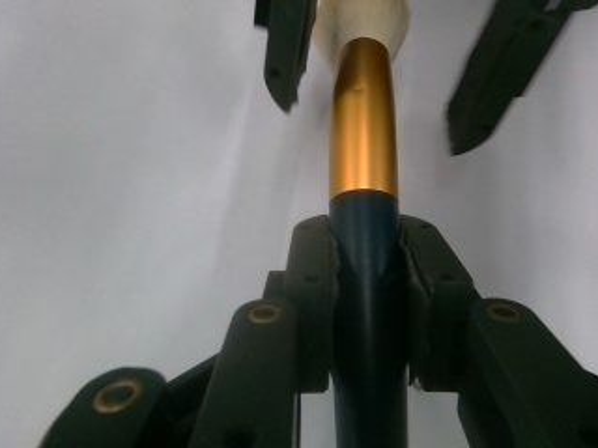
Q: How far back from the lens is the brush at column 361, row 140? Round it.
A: 9 centimetres.
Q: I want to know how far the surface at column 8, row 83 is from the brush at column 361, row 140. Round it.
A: About 14 centimetres apart.
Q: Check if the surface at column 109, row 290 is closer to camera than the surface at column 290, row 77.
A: No
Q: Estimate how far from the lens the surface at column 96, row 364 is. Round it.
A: 12 centimetres from the camera.
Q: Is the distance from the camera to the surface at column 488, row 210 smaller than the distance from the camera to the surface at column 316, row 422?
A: No
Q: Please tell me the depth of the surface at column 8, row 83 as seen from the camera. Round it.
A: Looks like 15 centimetres.
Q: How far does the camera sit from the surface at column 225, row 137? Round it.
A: Approximately 15 centimetres.
